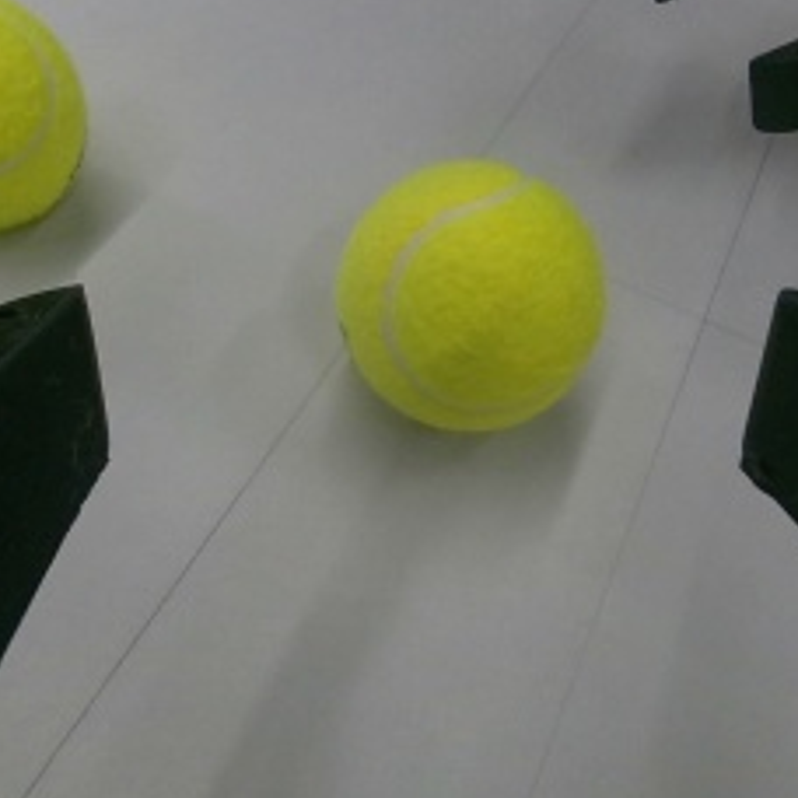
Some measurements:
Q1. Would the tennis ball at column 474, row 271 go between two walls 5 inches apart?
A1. Yes.

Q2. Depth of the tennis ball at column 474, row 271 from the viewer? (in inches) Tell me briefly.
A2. 6.4 inches from the camera.

